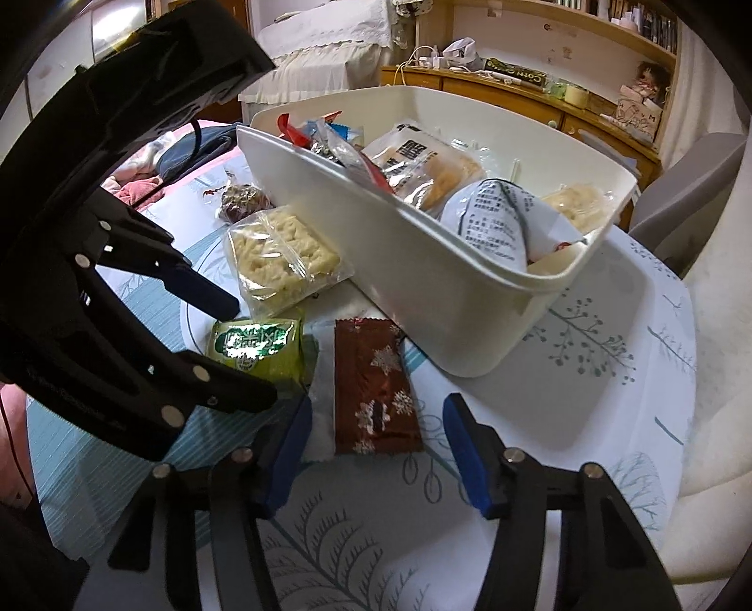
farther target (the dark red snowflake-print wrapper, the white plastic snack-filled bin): The dark red snowflake-print wrapper
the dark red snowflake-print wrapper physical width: 3.5cm
